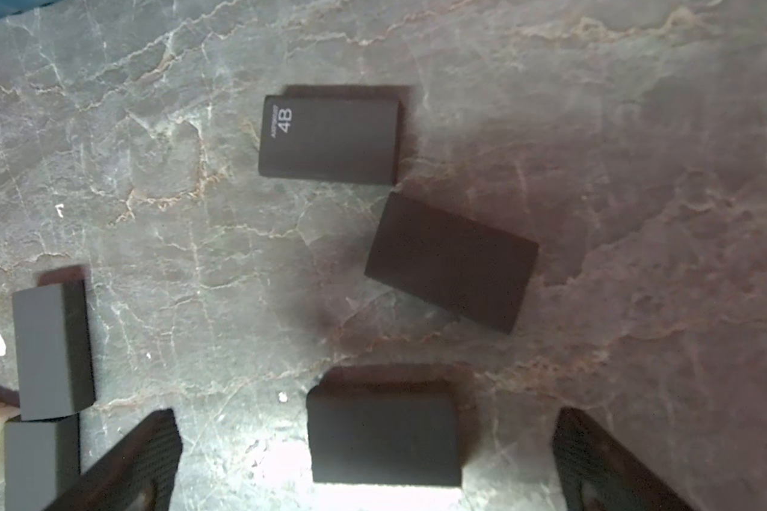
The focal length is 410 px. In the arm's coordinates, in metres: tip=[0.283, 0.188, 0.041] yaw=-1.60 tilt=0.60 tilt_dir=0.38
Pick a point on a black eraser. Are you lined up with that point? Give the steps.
Black eraser: pixel (382, 434)
Where the gripper would land if it went straight down: (388, 401)
Error right in the image ≈ -0.002 m
Error up in the image ≈ -0.009 m
Image right, in the arm's axes = (cos(yaw), sin(yaw)) = (cos(-1.60), sin(-1.60)) = (-0.029, -1.000)
Image up, in the arm's axes = (-sin(yaw), cos(yaw)) = (1.000, -0.029)
Move = error right · image right + error up · image up = -0.002 · (-0.029, -1.000) + (-0.009) · (1.000, -0.029) = (-0.009, 0.002) m
Target = tip + move = (0.283, 0.188) + (-0.009, 0.002) = (0.274, 0.190) m
Length of the move = √((-0.009)² + 0.002²) = 0.009 m
Lined up (within 0.02 m)? 0.009 < 0.02, so yes
